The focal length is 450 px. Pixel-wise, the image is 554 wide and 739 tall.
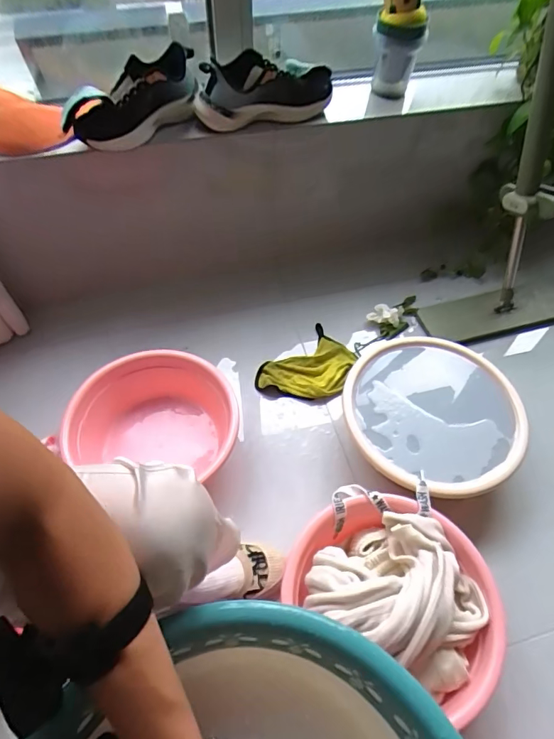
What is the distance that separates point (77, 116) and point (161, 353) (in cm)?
44.6

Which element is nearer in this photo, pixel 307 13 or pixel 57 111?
pixel 57 111

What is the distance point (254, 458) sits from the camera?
918 mm

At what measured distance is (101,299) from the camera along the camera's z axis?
1090 millimetres

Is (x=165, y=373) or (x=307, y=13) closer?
(x=165, y=373)

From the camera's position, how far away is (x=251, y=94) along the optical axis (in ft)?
2.764

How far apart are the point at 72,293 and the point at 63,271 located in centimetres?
5.6

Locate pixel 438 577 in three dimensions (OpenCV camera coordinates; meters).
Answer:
(0.223, 0.287, 0.618)

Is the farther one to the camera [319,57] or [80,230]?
[319,57]

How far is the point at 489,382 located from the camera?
0.861m

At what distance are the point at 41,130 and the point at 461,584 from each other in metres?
1.036

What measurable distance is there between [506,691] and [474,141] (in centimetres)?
123.7

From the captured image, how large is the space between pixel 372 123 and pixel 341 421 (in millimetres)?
677

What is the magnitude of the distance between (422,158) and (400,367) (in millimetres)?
707

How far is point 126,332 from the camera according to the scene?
1171mm

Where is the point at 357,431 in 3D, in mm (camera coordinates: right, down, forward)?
(145, 112, 807)

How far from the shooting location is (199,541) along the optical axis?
353 millimetres

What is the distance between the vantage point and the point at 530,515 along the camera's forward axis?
0.817 m

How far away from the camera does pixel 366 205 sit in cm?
140.4

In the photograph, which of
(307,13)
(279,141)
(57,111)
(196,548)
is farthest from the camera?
(307,13)

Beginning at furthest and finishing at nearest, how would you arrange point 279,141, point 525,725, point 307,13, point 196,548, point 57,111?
point 307,13 > point 279,141 > point 57,111 > point 525,725 > point 196,548

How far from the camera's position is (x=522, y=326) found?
3.530 ft

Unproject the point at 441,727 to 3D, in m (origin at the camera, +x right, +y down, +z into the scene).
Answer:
(0.124, 0.270, 0.337)
